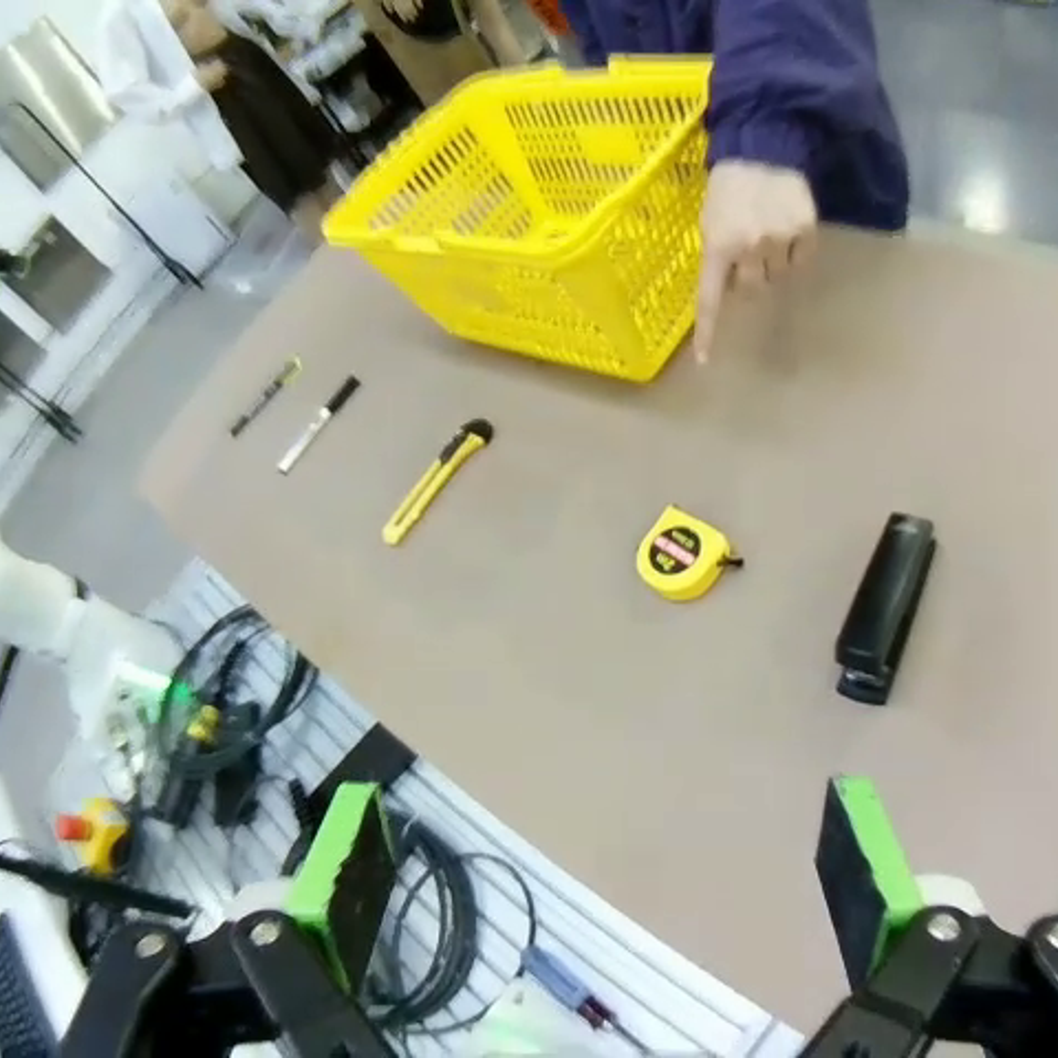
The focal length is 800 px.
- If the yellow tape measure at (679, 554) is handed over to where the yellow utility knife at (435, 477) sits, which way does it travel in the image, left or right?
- Left
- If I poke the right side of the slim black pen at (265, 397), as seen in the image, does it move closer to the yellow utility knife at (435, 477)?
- No
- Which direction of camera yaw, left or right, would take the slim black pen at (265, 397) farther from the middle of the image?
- Right
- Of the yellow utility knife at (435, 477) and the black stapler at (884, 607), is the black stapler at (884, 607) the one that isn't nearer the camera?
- No
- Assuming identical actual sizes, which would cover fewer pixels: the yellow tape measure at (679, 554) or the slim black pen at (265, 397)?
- The slim black pen
